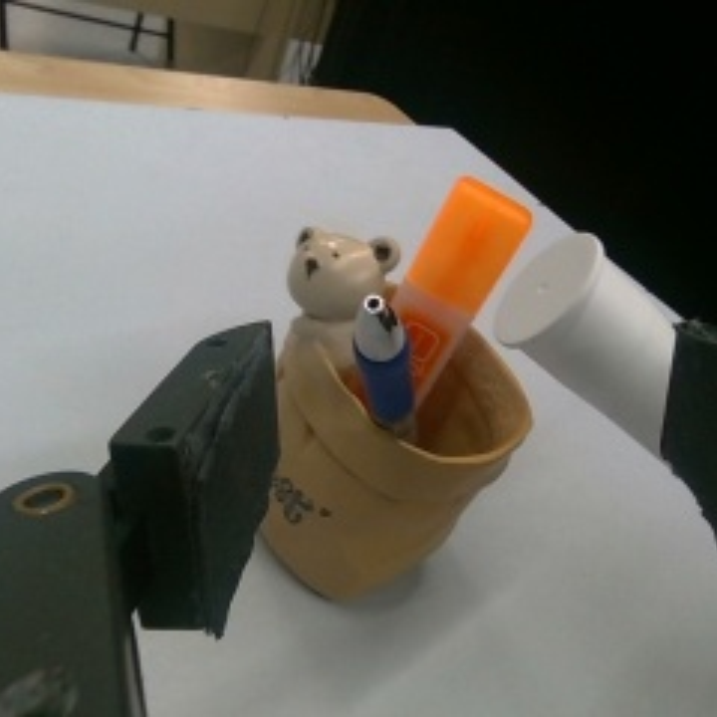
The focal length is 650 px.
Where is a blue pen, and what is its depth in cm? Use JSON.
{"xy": [380, 345], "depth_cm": 12.4}
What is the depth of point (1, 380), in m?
0.224
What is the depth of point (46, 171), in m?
0.322
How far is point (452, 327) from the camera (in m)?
0.206
